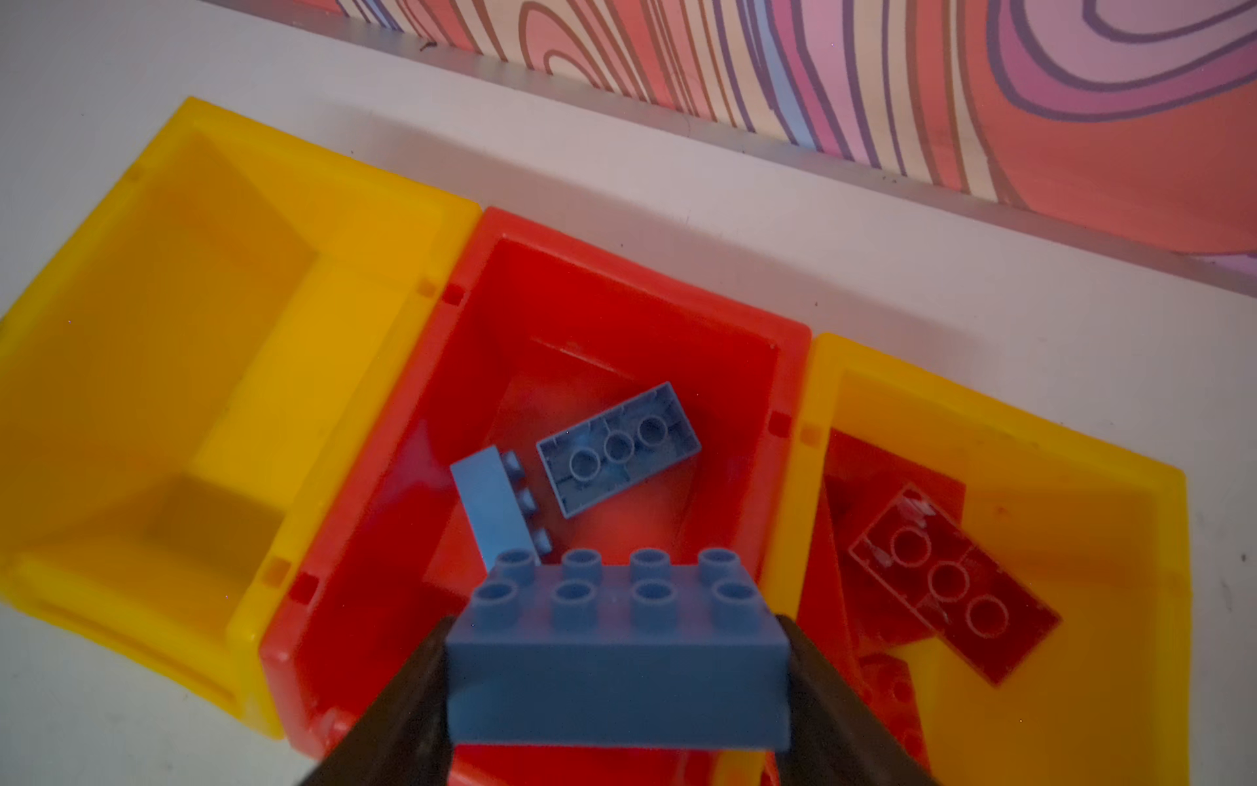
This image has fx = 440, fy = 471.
Using the blue brick seen at (639, 653) as the anchor, say whether the yellow bin seen at (207, 339) is right or left of it in the image. Return JSON. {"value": "left"}
Suppose the blue brick seen at (639, 653) doesn't move. Would the yellow bin seen at (207, 339) have to travel farther from the camera or closer to the camera to reach it? Return JSON. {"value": "closer"}
Moving the yellow bin seen at (207, 339) toward the red lego brick seen at (910, 544): is that a move to the left or to the right in this view? Return JSON. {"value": "right"}
Compared with 1.5 cm, is the red lego brick seen at (910, 544) narrower? Return JSON. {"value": false}
